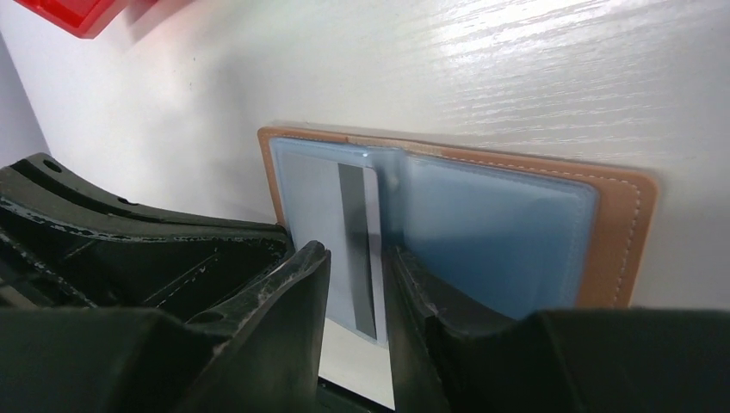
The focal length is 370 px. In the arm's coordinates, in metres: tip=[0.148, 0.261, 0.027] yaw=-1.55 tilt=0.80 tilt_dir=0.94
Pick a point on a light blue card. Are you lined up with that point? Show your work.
Light blue card: pixel (324, 206)
Where the gripper would land if lowered vertically: (366, 243)
Gap right in the picture ≈ -0.025 m
Gap up in the picture ≈ 0.010 m
Picture right, in the arm's axes = (cos(yaw), sin(yaw)) = (cos(-1.55), sin(-1.55)) = (0.021, -1.000)
Picture up, in the arm's axes = (-sin(yaw), cos(yaw)) = (1.000, 0.021)
Move = gap right × picture right + gap up × picture up = -0.025 × (0.021, -1.000) + 0.010 × (1.000, 0.021) = (0.009, 0.025) m
New position = tip + move = (0.148, 0.261) + (0.009, 0.025) = (0.157, 0.286) m
Length of the move = √(0.009² + 0.025²) = 0.027 m
Lined up (within 0.02 m)? 0.027 ≥ 0.02, so no
